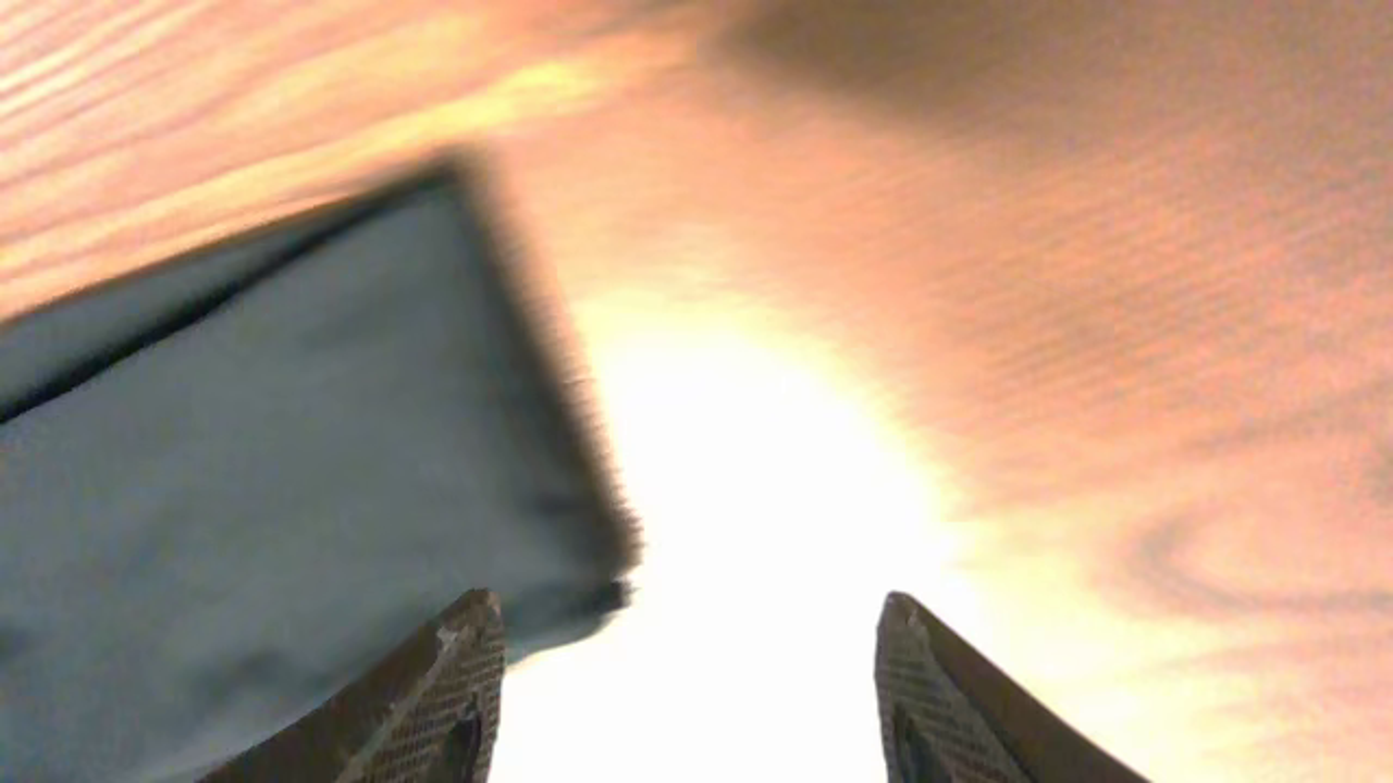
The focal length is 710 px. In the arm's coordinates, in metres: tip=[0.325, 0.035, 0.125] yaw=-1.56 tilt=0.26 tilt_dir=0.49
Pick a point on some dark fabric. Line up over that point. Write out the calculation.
Dark fabric: pixel (297, 464)
Spot straight below the gripper: (745, 415)
Error right in the picture ~ -0.161 m
Error up in the picture ~ -0.024 m
Picture right, in the arm's axes = (cos(yaw), sin(yaw)) = (cos(-1.56), sin(-1.56)) = (0.011, -1.000)
Picture up, in the arm's axes = (-sin(yaw), cos(yaw)) = (1.000, 0.011)
Move = error right * picture right + error up * picture up = -0.161 * (0.011, -1.000) + (-0.024) * (1.000, 0.011) = (-0.026, 0.161) m
New position = tip + move = (0.325, 0.035) + (-0.026, 0.161) = (0.299, 0.196) m
Distance to move = sqrt((-0.026)**2 + 0.161**2) = 0.163 m
Lined up before moving (within 0.02 m)? 0.163 >= 0.02, so no
